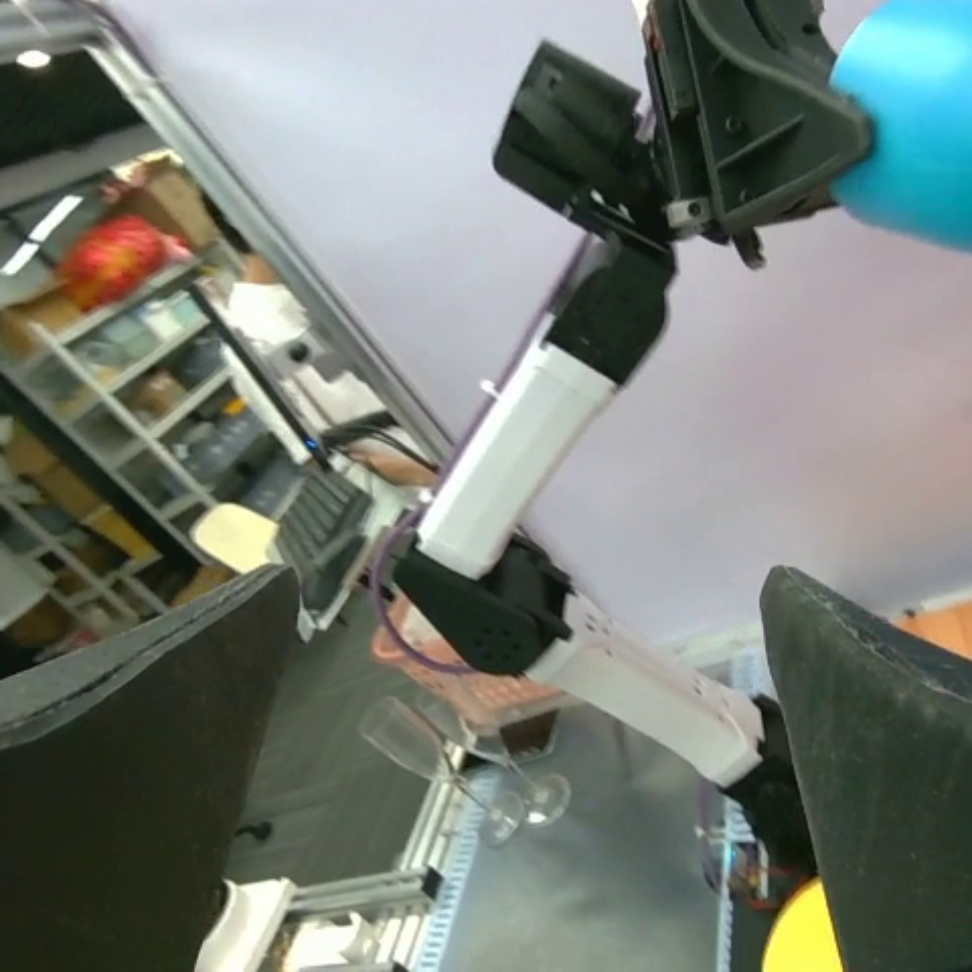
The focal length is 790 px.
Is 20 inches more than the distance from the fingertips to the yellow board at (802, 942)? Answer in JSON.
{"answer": true}
